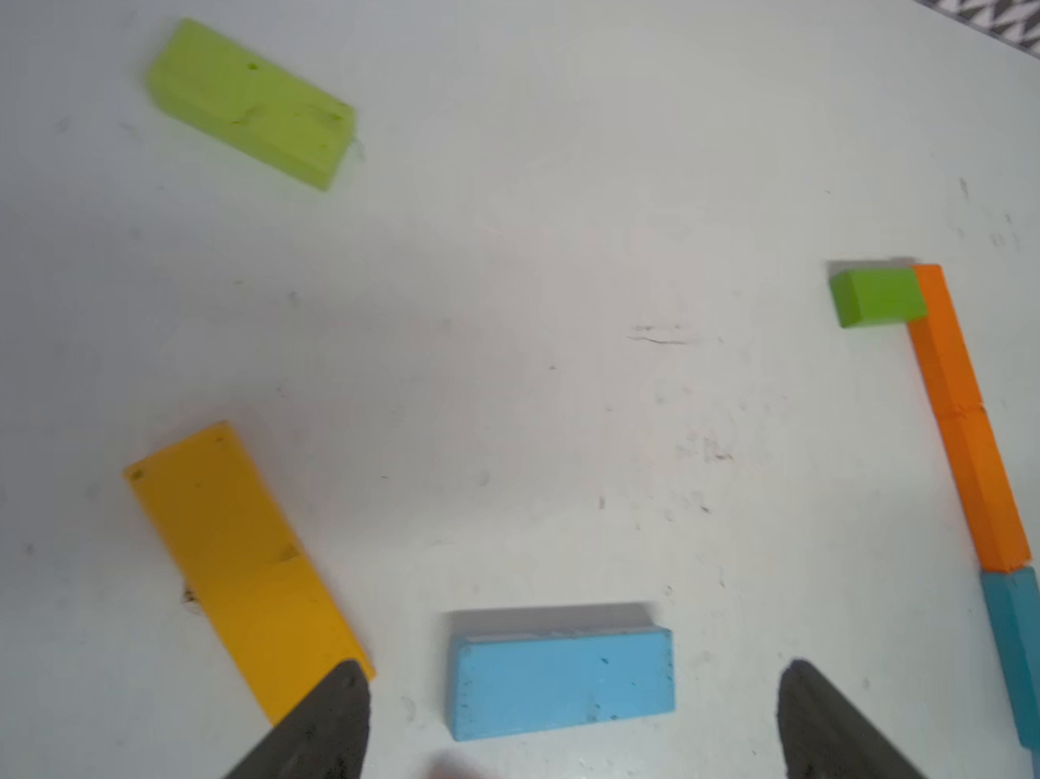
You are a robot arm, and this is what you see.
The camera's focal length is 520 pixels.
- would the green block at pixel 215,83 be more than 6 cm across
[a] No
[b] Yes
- a
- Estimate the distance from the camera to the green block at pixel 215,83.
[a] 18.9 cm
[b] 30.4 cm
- a
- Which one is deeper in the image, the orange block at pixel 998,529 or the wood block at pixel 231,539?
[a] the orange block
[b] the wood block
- a
